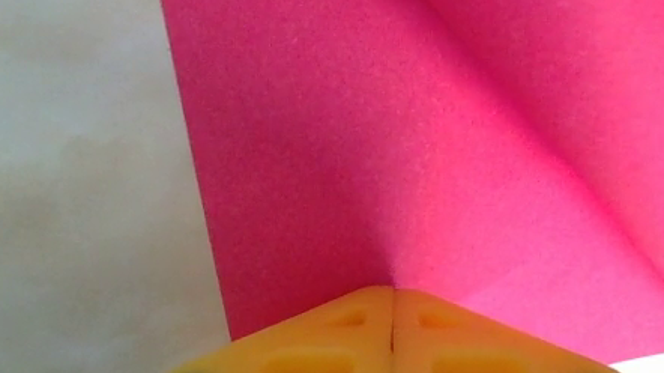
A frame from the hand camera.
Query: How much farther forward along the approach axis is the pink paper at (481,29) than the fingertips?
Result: 1.1 centimetres
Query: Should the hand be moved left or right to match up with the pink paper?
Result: right
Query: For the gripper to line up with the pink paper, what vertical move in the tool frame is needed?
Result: up 4.4 centimetres
